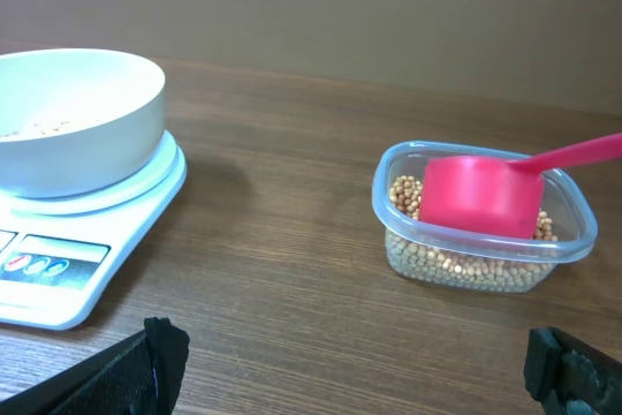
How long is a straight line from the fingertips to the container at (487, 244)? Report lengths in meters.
0.170 m
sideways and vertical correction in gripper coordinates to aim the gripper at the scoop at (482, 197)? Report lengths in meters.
0.081 m to the right, 0.025 m down
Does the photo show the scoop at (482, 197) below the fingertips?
no
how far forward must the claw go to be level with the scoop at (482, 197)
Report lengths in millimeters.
153 mm
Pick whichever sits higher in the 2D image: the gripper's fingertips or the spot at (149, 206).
the spot at (149, 206)
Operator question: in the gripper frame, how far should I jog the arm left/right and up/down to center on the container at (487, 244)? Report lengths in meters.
0.084 m to the right, 0.052 m down
